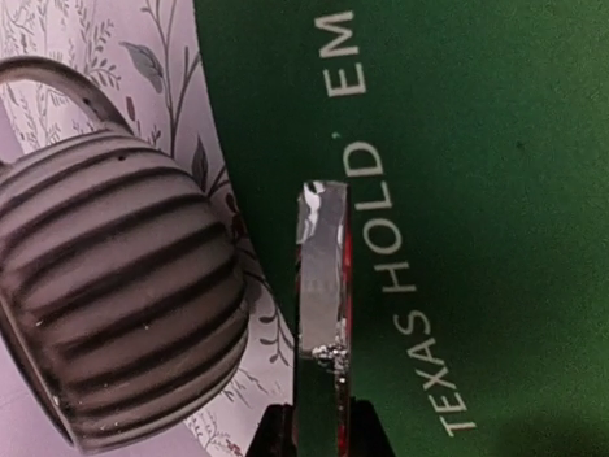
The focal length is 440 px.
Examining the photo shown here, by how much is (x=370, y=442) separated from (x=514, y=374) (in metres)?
0.041

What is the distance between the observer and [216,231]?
0.123 meters

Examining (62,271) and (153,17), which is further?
(153,17)

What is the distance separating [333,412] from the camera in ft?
0.240

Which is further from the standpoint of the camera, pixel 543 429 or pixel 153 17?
pixel 153 17

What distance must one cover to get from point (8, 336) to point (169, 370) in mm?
83

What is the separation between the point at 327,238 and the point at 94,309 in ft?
0.197

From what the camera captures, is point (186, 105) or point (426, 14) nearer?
point (426, 14)

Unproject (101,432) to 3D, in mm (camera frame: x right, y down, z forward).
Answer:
(-54, 55, 102)

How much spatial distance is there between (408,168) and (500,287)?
0.106 ft

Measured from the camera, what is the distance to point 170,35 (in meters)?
0.129

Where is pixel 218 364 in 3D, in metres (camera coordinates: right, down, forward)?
(-0.025, 0.039, 0.122)

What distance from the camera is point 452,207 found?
8.7 cm

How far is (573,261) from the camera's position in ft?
0.243

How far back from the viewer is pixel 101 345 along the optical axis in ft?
0.312

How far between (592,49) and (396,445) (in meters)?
0.126

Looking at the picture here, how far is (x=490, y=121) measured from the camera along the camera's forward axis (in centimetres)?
7.5

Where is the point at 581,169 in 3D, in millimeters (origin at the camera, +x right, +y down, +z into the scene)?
(49, -10, 67)

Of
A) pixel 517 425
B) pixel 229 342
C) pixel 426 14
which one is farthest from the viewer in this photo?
pixel 229 342

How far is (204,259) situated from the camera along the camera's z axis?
0.380ft

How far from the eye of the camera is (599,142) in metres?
0.063

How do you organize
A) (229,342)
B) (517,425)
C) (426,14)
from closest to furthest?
1. (426,14)
2. (517,425)
3. (229,342)

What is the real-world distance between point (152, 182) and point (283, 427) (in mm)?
71
